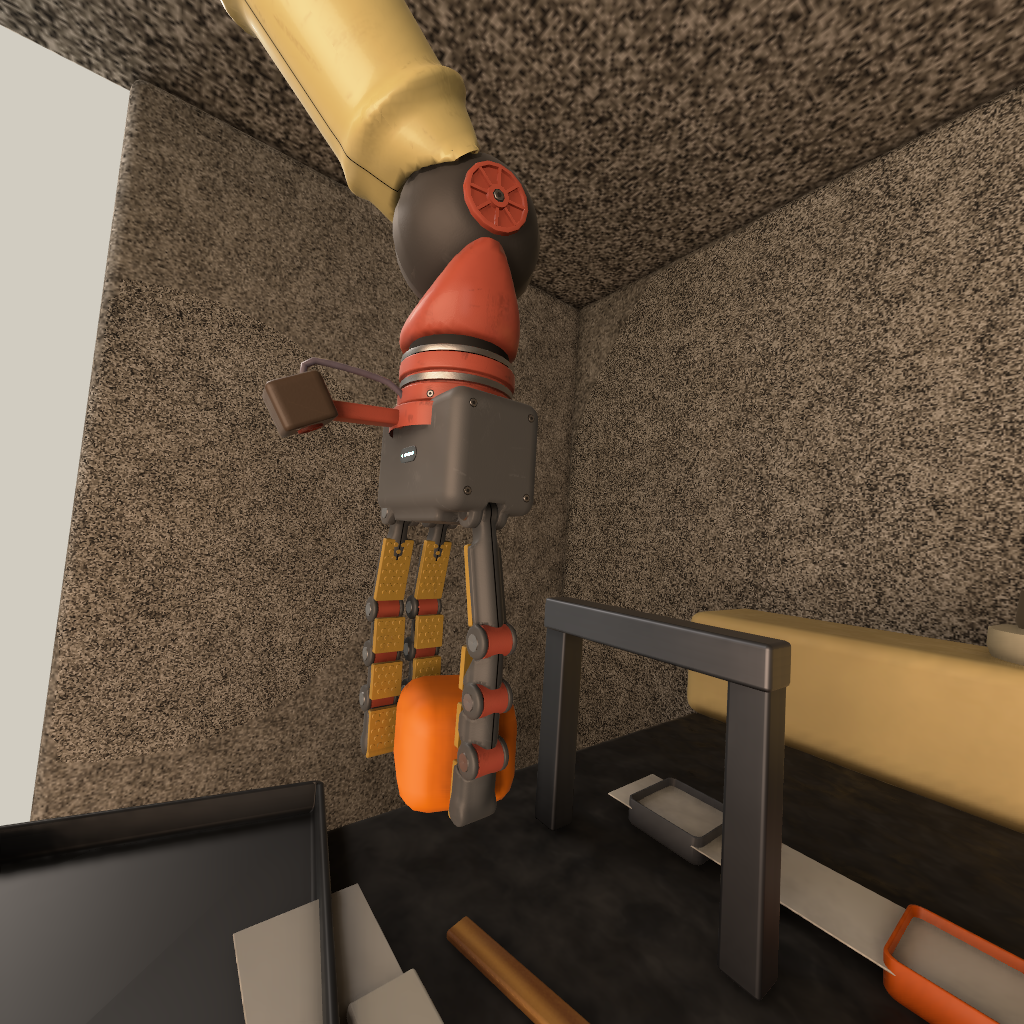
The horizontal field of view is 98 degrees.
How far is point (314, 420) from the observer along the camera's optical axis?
0.20 m

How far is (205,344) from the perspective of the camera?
1.44 m

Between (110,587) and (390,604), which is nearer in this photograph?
(390,604)

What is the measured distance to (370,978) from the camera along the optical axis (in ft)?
1.07

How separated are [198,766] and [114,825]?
4.006 ft

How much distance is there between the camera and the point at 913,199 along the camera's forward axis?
1.35 metres

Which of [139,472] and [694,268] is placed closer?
[139,472]

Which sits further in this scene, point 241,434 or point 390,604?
point 241,434

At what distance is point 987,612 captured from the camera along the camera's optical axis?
114.8 cm

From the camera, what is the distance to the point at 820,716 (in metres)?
0.81

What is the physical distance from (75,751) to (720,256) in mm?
2775

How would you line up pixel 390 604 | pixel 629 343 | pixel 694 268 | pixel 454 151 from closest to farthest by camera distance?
pixel 454 151 → pixel 390 604 → pixel 694 268 → pixel 629 343

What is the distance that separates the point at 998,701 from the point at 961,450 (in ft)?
2.94

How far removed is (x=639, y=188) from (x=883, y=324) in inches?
37.78

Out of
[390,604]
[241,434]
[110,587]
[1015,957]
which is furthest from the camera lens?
[241,434]

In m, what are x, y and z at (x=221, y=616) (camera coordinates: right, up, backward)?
(-0.953, -0.343, -1.459)

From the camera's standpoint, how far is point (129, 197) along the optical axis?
4.364 feet

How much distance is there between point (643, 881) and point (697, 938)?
0.07m

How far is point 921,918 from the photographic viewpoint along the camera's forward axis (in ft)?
1.38

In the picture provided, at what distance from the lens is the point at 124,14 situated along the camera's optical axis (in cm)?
119.8

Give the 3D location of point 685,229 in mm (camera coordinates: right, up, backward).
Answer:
(720, 1172, -1844)

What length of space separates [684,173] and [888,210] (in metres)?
0.65

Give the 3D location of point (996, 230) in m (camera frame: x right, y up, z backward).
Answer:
(1.311, 0.762, -1.203)
